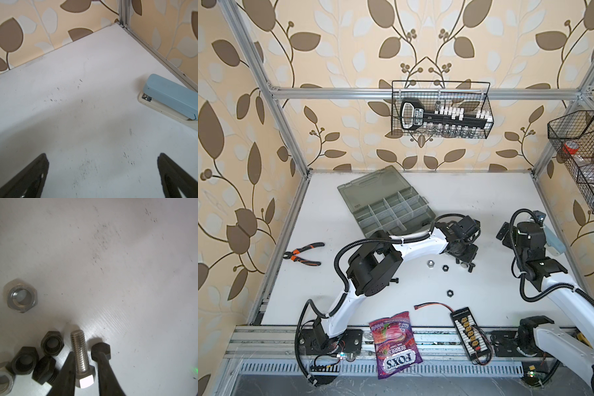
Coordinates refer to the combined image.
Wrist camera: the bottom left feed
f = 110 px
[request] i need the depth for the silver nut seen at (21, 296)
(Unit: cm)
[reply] approx. 10.4 centimetres
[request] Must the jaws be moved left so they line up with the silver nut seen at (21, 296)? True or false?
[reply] true
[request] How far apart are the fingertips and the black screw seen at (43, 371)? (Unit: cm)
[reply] approx. 4.2 centimetres
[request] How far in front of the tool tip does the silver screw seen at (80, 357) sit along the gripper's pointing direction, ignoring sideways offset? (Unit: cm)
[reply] approx. 1.3 centimetres
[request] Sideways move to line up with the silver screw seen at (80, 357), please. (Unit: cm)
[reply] left by 0.7 centimetres
